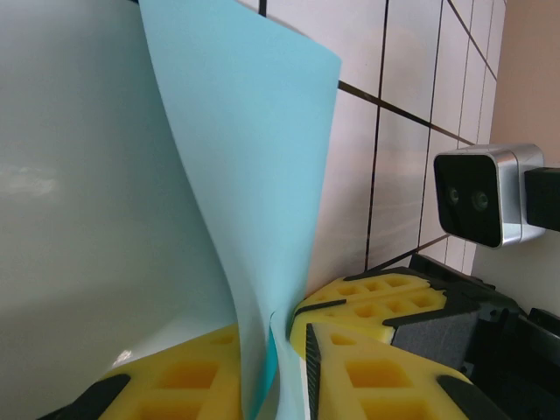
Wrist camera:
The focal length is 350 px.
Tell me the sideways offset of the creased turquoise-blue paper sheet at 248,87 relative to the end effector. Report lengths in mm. left 12mm
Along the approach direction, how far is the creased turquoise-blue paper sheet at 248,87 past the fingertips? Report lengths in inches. 2.0in
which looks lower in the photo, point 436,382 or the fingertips point 436,382
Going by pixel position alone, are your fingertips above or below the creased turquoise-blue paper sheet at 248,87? below
